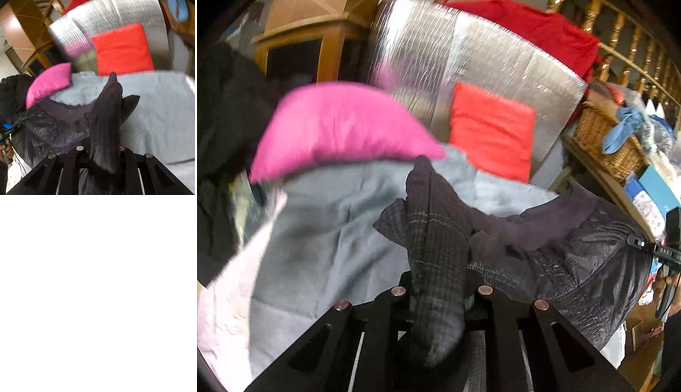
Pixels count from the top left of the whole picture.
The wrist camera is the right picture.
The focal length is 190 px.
[INFO] camera range to the pink cushion at <339, 130> (mm): 268
[INFO] distance camera to the surface at <386, 187> (mm): 410
[INFO] camera distance the surface at <542, 165> minus the surface at <461, 190> (mm): 481
